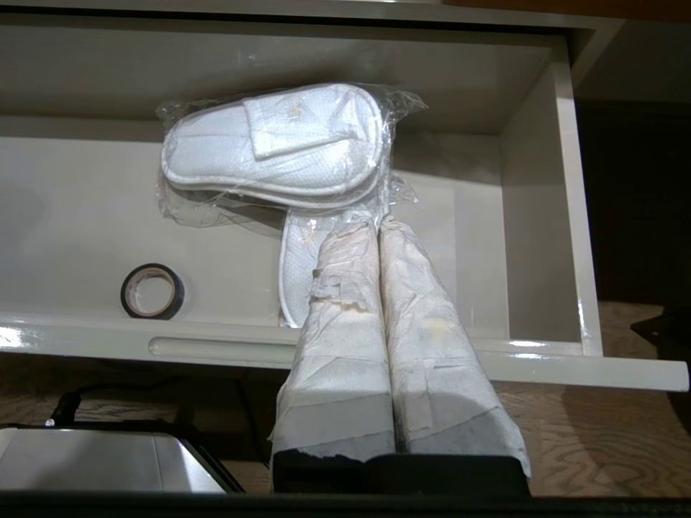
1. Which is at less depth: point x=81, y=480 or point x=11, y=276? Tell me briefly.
Point x=11, y=276, I think.
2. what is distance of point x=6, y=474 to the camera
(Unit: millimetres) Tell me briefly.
Looks like 551 mm.
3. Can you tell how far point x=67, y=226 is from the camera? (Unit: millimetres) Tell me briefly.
Somewhere near 484 mm.
